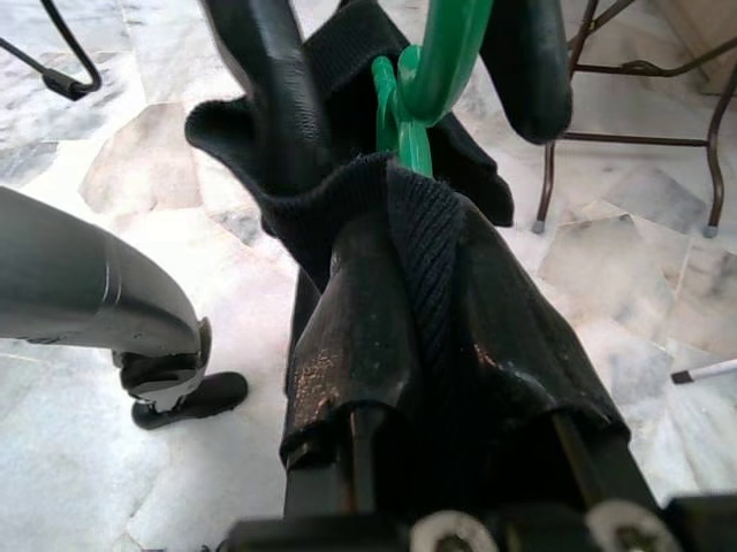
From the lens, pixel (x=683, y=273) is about 1.079 metres away.
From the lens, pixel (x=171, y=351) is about 0.479 metres away.
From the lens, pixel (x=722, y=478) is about 0.872 metres away.
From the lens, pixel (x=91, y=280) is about 0.327 metres away.
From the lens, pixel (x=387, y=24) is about 0.127 metres away.
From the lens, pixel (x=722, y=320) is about 1.031 metres away.
